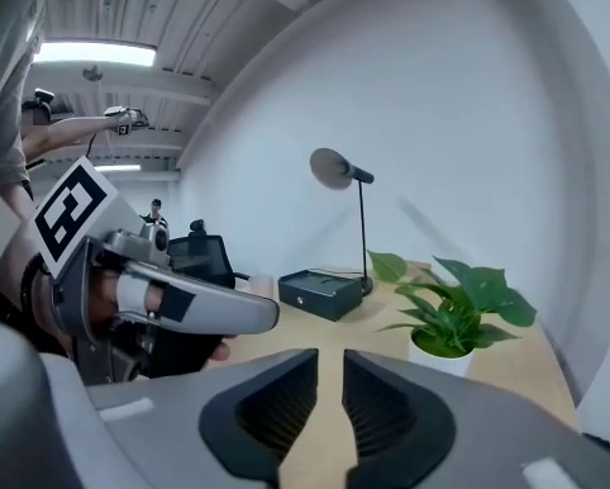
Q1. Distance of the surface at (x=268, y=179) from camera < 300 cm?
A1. yes

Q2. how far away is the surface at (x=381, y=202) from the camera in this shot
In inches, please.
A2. The camera is 33.8 in from the surface at (x=381, y=202).

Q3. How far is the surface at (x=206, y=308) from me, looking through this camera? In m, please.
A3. The camera is 0.110 m from the surface at (x=206, y=308).

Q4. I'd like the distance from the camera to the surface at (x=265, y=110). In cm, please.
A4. Roughly 147.1 cm.

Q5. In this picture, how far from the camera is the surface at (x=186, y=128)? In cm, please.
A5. Somewhere near 315.2 cm.

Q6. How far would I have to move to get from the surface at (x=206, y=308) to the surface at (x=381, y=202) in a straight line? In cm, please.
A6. About 89.4 cm, straight-line.

